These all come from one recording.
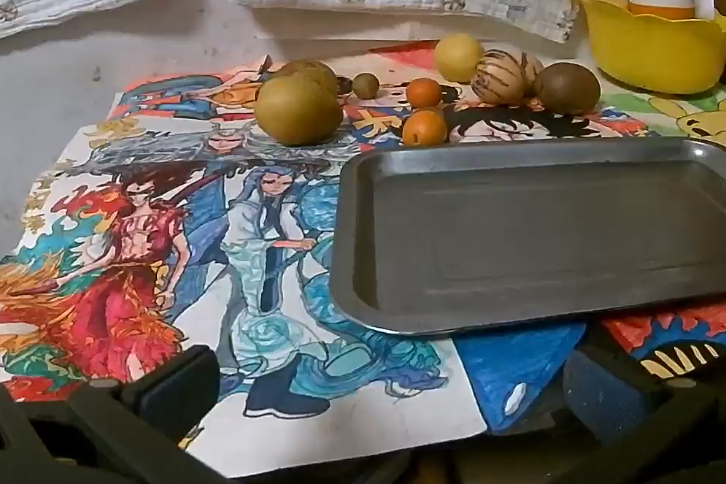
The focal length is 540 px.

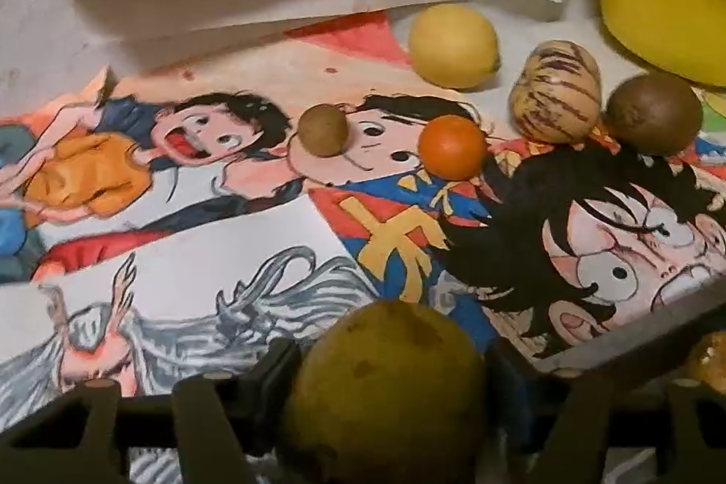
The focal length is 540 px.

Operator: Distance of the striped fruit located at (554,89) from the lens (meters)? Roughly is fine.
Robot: Measured from the camera, the striped fruit located at (554,89) is 0.27 m away.
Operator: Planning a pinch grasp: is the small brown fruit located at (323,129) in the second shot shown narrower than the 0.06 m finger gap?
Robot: yes
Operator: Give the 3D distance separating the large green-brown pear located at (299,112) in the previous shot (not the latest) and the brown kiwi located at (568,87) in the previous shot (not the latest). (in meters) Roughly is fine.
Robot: The actual distance between the large green-brown pear located at (299,112) in the previous shot (not the latest) and the brown kiwi located at (568,87) in the previous shot (not the latest) is close to 0.25 m.
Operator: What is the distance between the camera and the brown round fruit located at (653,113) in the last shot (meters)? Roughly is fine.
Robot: The distance between the lens and the brown round fruit located at (653,113) in the last shot is 0.28 m.
